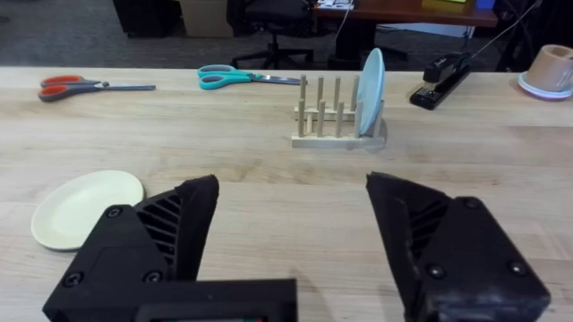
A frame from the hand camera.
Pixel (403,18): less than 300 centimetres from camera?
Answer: yes
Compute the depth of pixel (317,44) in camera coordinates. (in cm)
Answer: ~301.3 centimetres
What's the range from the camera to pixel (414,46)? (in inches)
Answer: ~115.3 inches
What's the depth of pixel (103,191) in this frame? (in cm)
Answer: ~39.3 centimetres
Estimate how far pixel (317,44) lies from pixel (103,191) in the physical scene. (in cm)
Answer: ~287.1 centimetres
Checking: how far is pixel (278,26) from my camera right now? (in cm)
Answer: ~216.7 centimetres
